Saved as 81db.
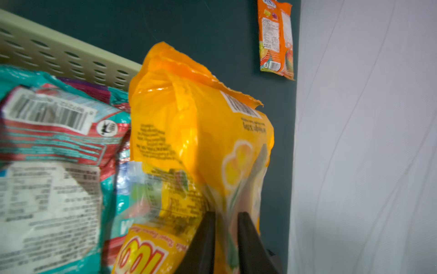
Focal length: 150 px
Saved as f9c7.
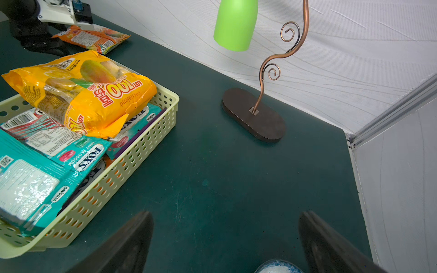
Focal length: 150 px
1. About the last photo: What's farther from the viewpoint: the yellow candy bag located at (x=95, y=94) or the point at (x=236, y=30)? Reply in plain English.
The point at (x=236, y=30) is farther.
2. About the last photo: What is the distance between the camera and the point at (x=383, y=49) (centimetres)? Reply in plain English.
Approximately 39.7 centimeters.
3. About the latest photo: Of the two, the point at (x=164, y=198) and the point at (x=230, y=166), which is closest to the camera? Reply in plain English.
The point at (x=164, y=198), I think.
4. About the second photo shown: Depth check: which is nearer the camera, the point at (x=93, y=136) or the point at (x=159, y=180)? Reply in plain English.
The point at (x=93, y=136) sits closer.
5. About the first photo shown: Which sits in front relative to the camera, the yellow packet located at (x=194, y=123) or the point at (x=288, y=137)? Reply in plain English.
The yellow packet located at (x=194, y=123) is closer to the camera.
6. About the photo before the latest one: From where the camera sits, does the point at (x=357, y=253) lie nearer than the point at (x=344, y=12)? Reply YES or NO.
YES
